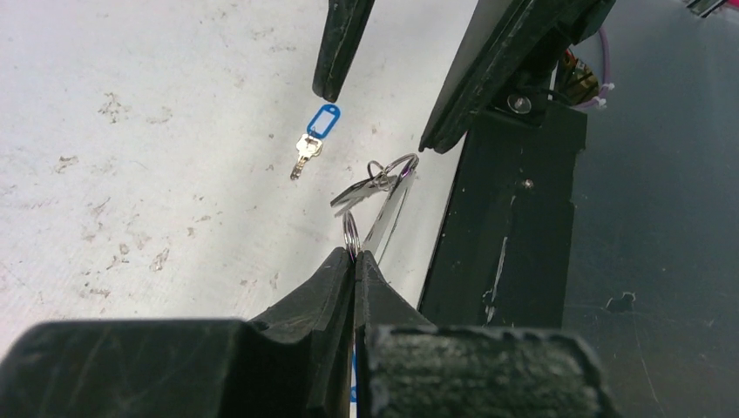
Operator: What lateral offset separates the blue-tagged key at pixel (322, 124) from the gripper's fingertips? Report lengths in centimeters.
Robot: 4.6cm to the left, roughly.
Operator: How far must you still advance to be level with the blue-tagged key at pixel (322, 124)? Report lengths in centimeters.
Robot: About 24.6cm along the axis.
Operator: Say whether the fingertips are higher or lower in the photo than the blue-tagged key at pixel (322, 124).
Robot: In the photo, the fingertips appear lower than the blue-tagged key at pixel (322, 124).
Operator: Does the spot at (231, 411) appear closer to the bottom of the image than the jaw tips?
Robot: Yes.
